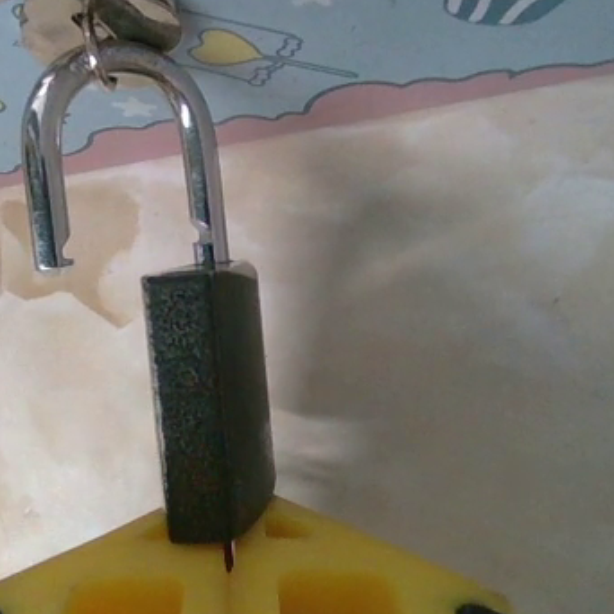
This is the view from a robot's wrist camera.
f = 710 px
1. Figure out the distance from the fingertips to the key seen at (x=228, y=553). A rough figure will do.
About 2 cm straight-line.
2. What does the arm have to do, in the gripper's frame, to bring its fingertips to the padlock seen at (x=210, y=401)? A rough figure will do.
Move the gripper 0 cm to the left, 3 cm up and 1 cm back.
